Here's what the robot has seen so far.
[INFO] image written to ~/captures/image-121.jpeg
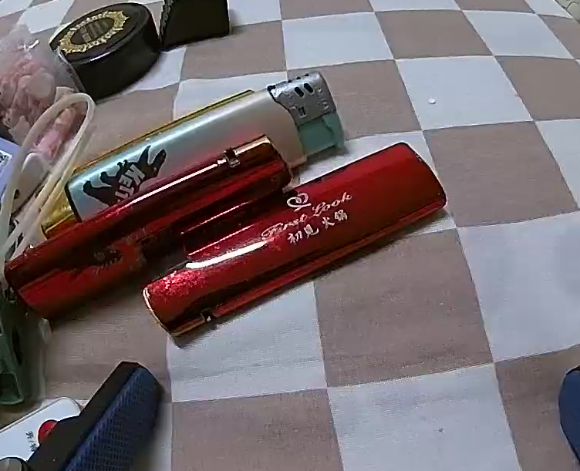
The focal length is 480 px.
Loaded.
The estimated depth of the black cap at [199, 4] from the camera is 17.5 centimetres.
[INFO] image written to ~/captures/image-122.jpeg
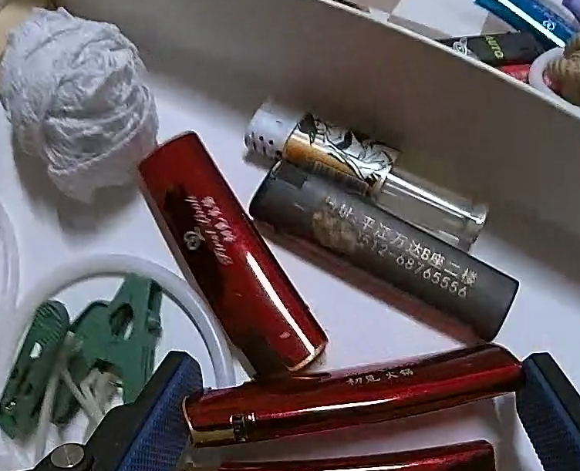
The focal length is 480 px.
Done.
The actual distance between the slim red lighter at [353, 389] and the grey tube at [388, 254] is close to 3.9 centimetres.
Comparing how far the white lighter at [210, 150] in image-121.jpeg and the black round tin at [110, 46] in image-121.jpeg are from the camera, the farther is the black round tin.
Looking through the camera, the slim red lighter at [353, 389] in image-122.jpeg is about 10.7 centimetres away.
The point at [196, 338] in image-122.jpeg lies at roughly 13.2 centimetres from the camera.
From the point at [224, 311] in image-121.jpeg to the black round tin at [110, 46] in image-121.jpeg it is 11.5 centimetres.
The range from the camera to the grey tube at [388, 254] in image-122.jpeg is 12.7 centimetres.
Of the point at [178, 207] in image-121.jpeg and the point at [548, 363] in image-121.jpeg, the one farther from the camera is the point at [178, 207] in image-121.jpeg.
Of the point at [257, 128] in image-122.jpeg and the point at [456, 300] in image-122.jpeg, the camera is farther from the point at [257, 128] in image-122.jpeg.
